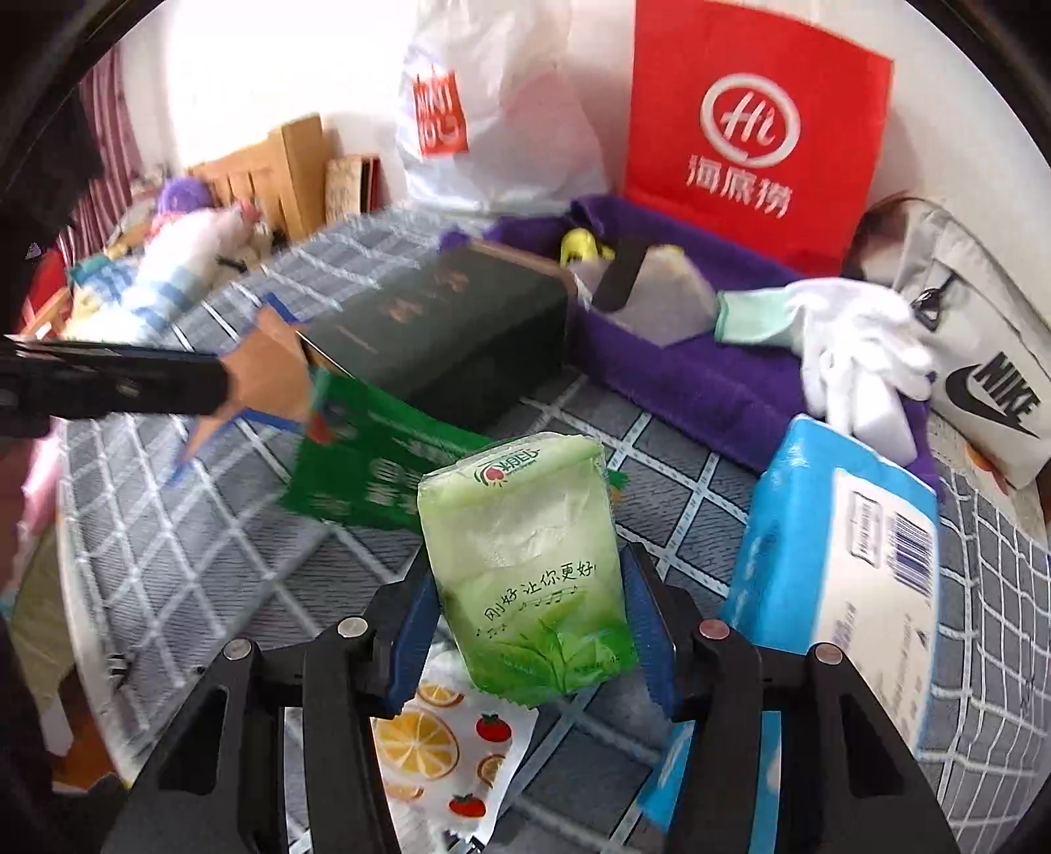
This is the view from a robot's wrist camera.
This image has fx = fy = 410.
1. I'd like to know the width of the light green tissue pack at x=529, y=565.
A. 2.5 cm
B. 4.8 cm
B
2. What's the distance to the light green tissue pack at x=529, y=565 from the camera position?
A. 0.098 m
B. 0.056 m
A
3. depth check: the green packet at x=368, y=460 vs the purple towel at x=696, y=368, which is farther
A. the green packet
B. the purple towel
B
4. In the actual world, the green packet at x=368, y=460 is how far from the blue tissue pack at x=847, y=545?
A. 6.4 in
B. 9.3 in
A
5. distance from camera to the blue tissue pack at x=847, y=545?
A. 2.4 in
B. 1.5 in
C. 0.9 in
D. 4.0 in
D
